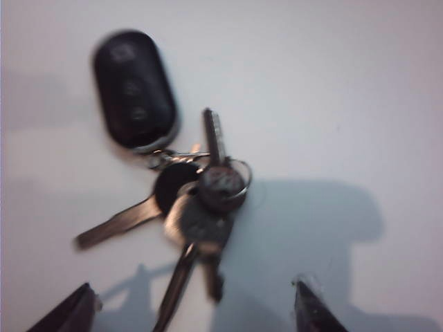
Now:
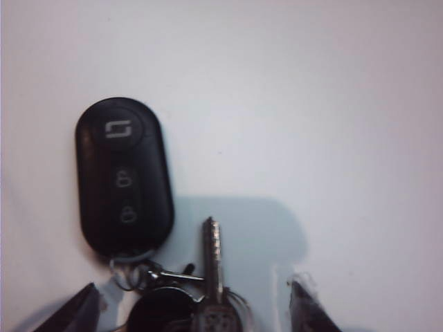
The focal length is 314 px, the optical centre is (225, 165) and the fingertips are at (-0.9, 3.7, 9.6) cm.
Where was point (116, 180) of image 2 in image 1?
[125, 89]
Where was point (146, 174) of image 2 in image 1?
[148, 81]
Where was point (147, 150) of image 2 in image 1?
[146, 64]
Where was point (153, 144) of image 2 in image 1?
[150, 59]
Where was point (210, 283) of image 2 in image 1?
[212, 153]
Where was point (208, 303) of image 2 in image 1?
[212, 165]
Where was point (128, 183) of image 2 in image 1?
[135, 91]
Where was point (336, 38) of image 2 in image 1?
out of view
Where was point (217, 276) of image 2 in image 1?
[217, 147]
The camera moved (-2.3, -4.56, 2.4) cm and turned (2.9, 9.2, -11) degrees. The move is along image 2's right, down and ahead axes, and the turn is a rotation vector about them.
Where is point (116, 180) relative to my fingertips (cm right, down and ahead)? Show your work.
In image 1: (125, 89)
Lens distortion: small
Corrected for the turn = (125, 89) rotated by (-2.9, -9.2, 11) degrees = (84, 78)
Disparity in y = 78 - 180 = -102 px
Pixels from centre = 78 - 165 = -87 px
Depth = (focal length · move down - pixels from centre · move ahead) / disparity = (314 · (-4.56) - (-87) · 2.4) / (-102) = (-1431.84 - (-208.8)) / (-102) = -1223.04 / (-102) = 12.0 cm
Right of the camera = (x - centre x) · depth / focal length = (116 - 225) · 12.0 / 314 = -4.2 cm
Down from the camera = (y - centre y) · depth / focal length = (180 - 165) · 12.0 / 314 = 0.6 cm
Offset = (right, down, depth) - fingertips = (-4.2, 0.6, 12.0) - (-0.9, 3.7, 9.6) = (-3.3, -3.1, 2.4) cm
Would the fingertips close on that exact spot? no
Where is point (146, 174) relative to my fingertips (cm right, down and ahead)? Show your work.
In image 1: (148, 81)
Lens distortion: small
Corrected for the turn = (148, 81) rotated by (-2.9, -9.2, 11) degrees = (111, 76)
Disparity in y = 76 - 174 = -98 px
Pixels from centre = 76 - 165 = -89 px
Depth = (focal length · move down - pixels from centre · move ahead) / disparity = (314 · (-4.56) - (-89) · 2.4) / (-98) = (-1431.84 - (-213.6)) / (-98) = -1218.24 / (-98) = 12.4 cm
Right of the camera = (x - centre x) · depth / focal length = (146 - 225) · 12.4 / 314 = -3.1 cm
Down from the camera = (y - centre y) · depth / focal length = (174 - 165) · 12.4 / 314 = 0.4 cm
Offset = (right, down, depth) - fingertips = (-3.1, 0.4, 12.4) - (-0.9, 3.7, 9.6) = (-2.2, -3.3, 2.8) cm
Would the fingertips close on that exact spot? no
